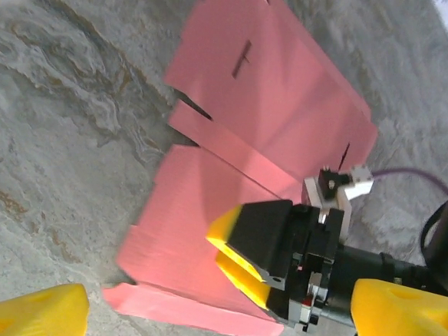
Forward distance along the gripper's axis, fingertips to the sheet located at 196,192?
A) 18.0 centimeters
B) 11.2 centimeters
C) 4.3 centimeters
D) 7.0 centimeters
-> A) 18.0 centimeters
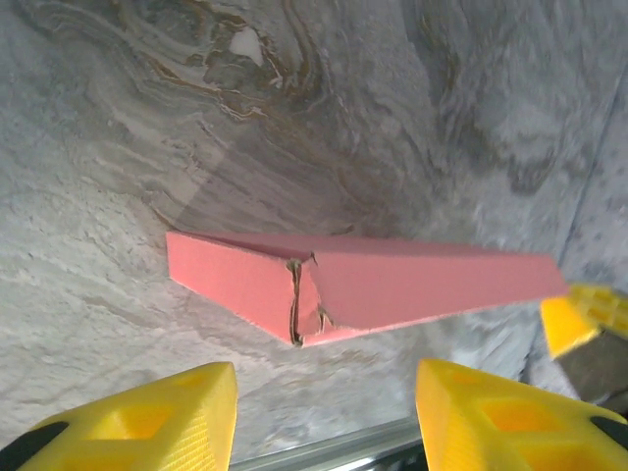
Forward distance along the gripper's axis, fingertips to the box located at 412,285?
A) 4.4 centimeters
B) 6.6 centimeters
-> B) 6.6 centimeters
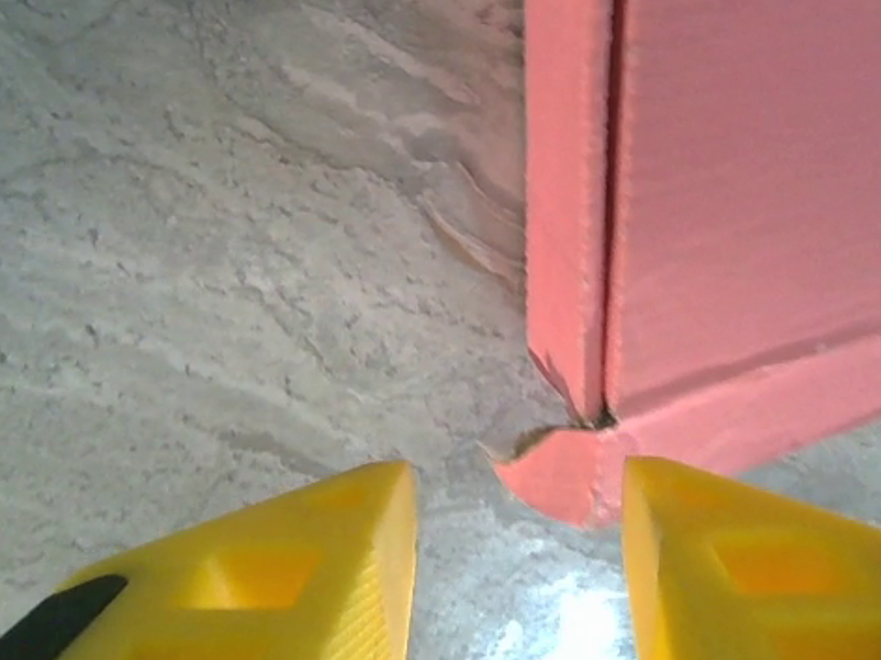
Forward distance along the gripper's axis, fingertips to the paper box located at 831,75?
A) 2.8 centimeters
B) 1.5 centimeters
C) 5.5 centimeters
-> C) 5.5 centimeters
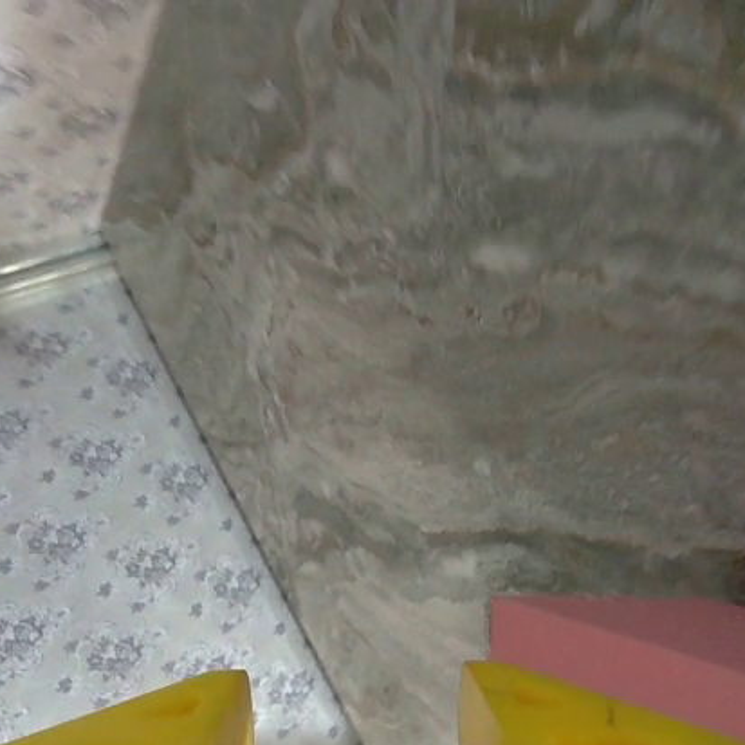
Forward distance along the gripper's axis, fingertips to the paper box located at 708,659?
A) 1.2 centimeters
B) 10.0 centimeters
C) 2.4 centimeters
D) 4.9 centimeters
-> D) 4.9 centimeters
